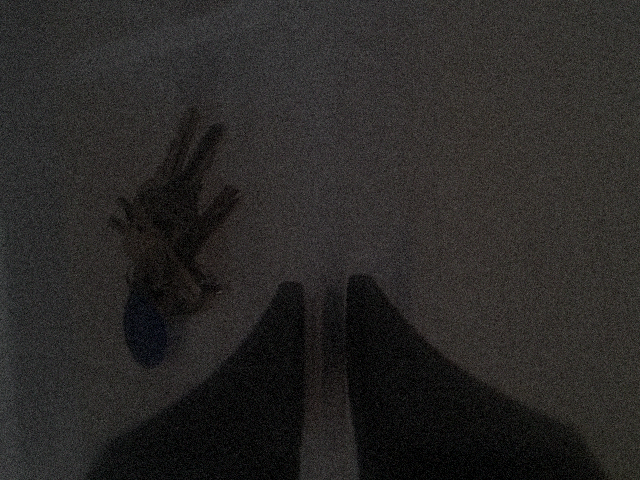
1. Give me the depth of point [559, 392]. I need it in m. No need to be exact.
0.28
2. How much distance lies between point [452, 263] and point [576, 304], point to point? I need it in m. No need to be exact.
0.07
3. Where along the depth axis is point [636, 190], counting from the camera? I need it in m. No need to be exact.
0.25
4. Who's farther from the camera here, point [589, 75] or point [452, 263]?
point [452, 263]
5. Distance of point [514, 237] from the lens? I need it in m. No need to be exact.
0.28
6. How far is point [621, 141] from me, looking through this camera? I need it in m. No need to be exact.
0.25
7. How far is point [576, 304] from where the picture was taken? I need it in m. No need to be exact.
0.27
